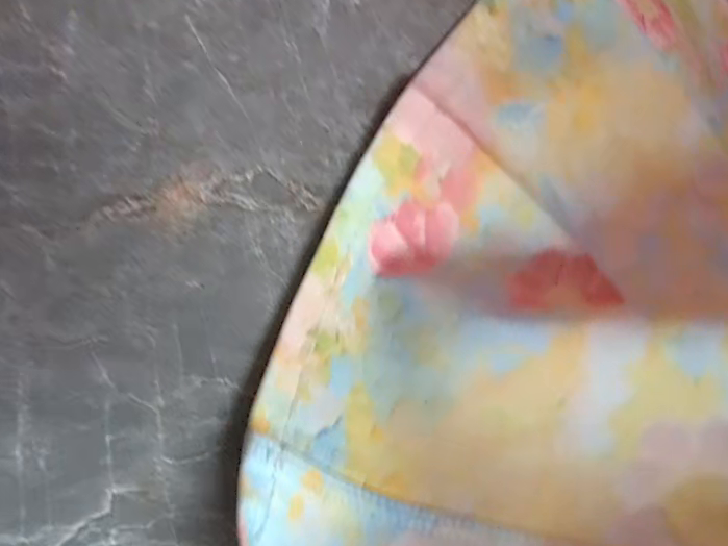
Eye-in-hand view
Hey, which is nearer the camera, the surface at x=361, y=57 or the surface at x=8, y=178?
surface at x=8, y=178
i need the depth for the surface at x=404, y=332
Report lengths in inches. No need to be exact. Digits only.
9
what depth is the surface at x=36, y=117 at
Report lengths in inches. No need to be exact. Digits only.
6
